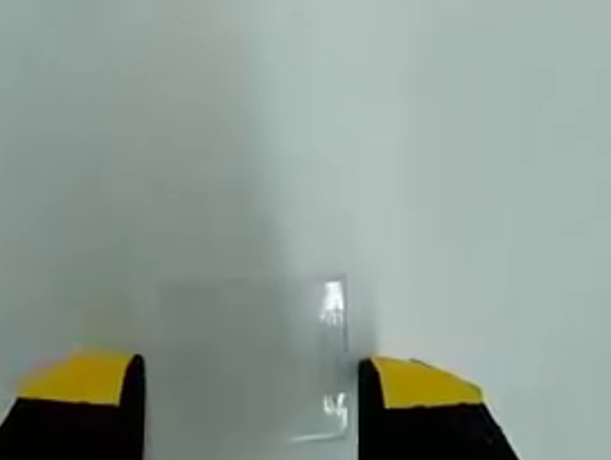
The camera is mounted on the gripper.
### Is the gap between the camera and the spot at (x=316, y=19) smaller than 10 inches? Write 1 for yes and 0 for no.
1

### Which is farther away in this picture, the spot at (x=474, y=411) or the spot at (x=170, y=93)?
The spot at (x=170, y=93).

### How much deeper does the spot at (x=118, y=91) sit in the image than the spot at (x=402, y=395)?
1.2 inches.

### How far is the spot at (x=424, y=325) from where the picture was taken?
5.2 inches.

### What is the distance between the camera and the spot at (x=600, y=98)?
5.6 inches.

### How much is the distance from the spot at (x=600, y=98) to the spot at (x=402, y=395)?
5.0 inches.

